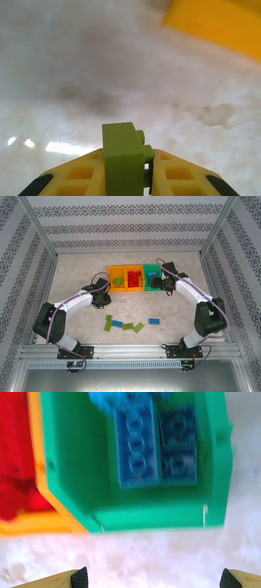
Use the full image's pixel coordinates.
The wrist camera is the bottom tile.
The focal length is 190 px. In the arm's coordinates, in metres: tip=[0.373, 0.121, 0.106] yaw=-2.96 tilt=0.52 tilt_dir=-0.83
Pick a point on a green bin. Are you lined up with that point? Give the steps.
Green bin: pixel (142, 516)
Spot straight below the gripper: (180, 541)
Gap right in the picture: about -0.024 m
Gap up in the picture: about 0.028 m
Picture right, in the arm's axes = (cos(yaw), sin(yaw)) = (cos(-2.96), sin(-2.96)) = (-0.984, -0.181)
Picture up, in the arm's axes = (-sin(yaw), cos(yaw)) = (0.181, -0.984)
Move = gap right * picture right + gap up * picture up = -0.024 * (-0.984, -0.181) + 0.028 * (0.181, -0.984) = (0.029, -0.023) m
Target = tip + move = (0.373, 0.121) + (0.029, -0.023) = (0.402, 0.098) m
Length of the move = sqrt(0.029^2 + (-0.023)^2) = 0.037 m
Lined up (within 0.02 m)? 0.037 >= 0.02, so no
